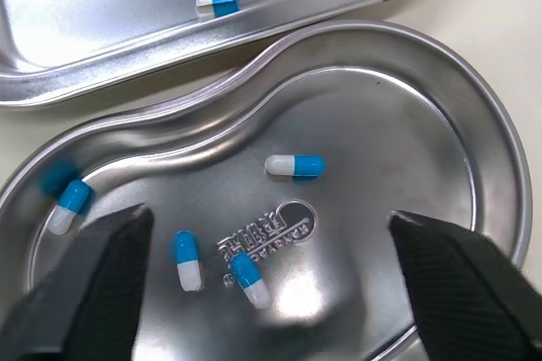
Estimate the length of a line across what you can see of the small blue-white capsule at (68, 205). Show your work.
Physical size ≈ 2.0 cm
Endpoints: (52, 231), (83, 183)
Apparent size = √((83 − 52)² + (231 − 183)²) = 57 px
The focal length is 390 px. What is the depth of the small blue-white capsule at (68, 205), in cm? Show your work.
Depth = focal length × physical size / apparent size = 390 × 2.0 / 57 = 13.7 cm
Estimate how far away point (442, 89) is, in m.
0.14
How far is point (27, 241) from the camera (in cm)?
13.4
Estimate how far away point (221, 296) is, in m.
0.14
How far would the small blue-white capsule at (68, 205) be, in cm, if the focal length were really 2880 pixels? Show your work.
Depth = focal length × physical size / apparent size = 2880 × 2.0 / 57 = 101.1 cm
